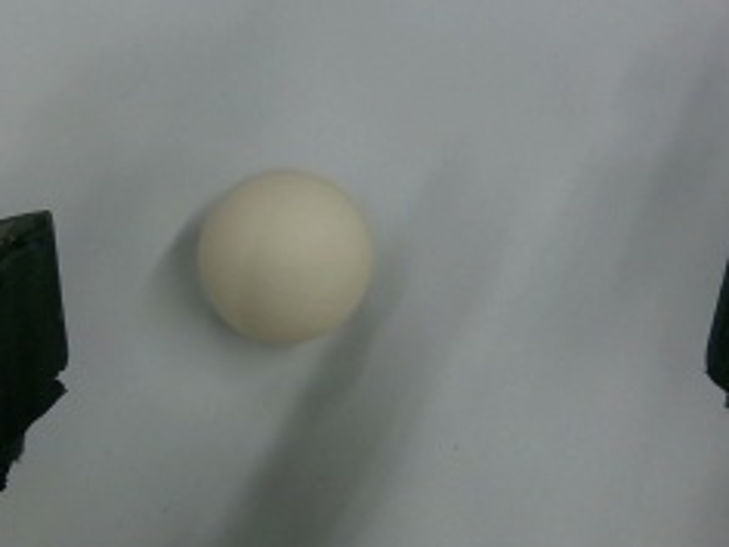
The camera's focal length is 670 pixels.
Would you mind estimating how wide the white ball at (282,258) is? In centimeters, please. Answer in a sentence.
The breadth of the white ball at (282,258) is about 3.9 cm.

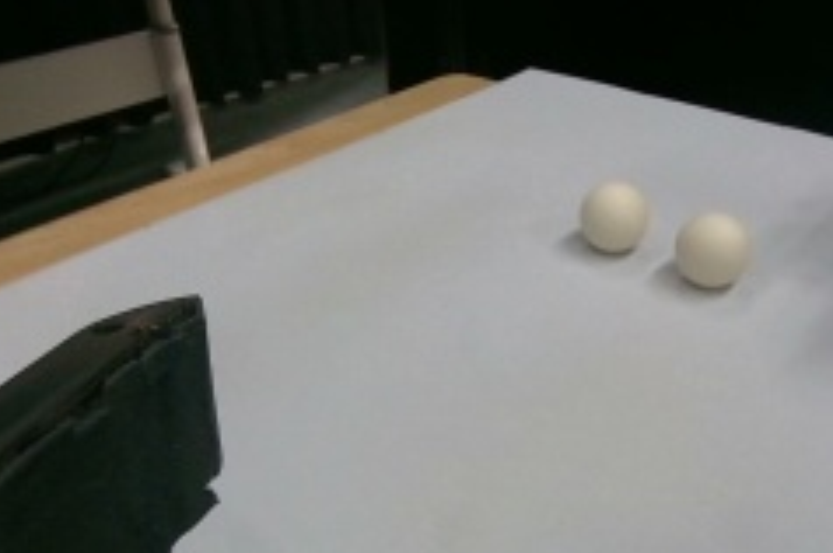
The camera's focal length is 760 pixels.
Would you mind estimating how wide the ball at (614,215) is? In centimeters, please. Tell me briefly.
The breadth of the ball at (614,215) is about 4.0 cm.

